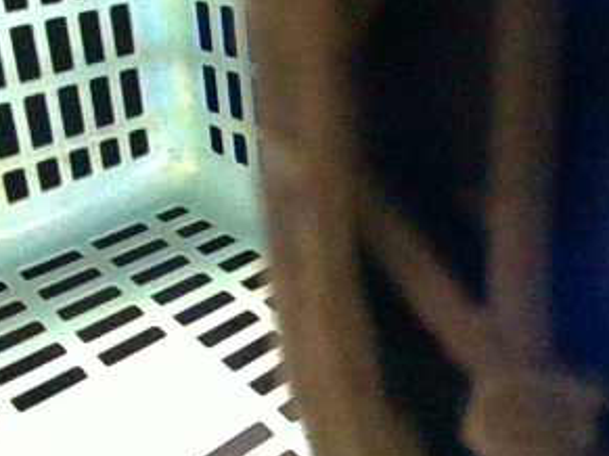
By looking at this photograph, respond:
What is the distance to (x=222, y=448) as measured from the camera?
0.809 feet

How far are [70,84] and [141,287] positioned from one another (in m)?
0.084

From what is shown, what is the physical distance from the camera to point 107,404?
262mm

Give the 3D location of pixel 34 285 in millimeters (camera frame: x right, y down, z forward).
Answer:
(-95, 20, 309)

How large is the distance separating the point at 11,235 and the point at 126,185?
0.155 ft

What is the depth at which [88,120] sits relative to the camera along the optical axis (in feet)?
1.097

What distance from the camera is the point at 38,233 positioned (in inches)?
12.99

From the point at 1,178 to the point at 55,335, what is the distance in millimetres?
72

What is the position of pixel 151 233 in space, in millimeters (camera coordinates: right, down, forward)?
(-58, 1, 330)

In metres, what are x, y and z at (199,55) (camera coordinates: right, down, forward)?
(-0.040, -0.066, 0.320)

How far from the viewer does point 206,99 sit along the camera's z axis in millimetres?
327

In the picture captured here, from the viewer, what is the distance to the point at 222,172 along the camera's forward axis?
1.090 ft

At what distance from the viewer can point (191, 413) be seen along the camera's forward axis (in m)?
0.257

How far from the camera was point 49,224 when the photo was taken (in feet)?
1.093

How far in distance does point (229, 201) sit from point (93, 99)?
0.067 meters

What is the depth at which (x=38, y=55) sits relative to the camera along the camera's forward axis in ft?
1.016

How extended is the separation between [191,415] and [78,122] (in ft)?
0.440
